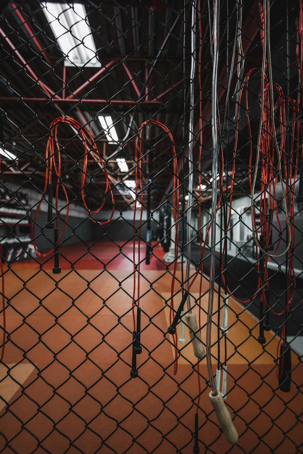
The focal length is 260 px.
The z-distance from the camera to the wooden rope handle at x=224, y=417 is 54.4 cm.
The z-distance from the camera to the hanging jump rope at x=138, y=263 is 64.4 cm.
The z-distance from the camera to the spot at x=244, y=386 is 92.9 cm.
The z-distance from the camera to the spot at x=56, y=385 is 92.5 cm.
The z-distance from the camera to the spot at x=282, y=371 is 67.7 cm.
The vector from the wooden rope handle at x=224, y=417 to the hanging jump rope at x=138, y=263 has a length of 38.0 cm.
